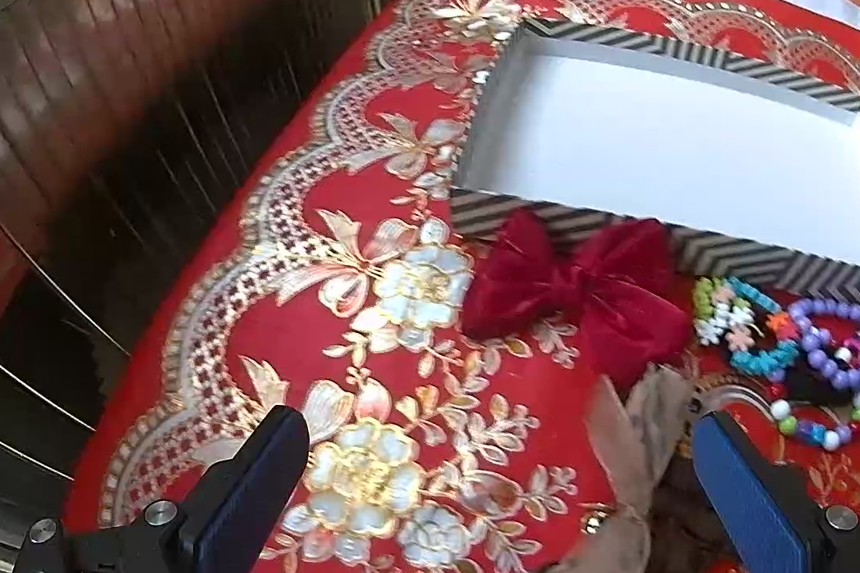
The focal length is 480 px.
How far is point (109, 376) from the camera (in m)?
0.299
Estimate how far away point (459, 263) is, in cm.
25.8
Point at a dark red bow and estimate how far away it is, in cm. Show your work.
Position in the image: (575, 291)
Opposite edges: (488, 253), (691, 323)
Span in pixels = √((691 − 488)² + (323 − 253)²) = 215 px
Real span ≈ 10.6 cm
Distance = focal length × real span / span in pixels = 480 × 10.6 / 215 = 23.7 cm
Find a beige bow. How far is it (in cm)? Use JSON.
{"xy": [607, 542], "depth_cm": 15.2}
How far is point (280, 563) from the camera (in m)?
0.168
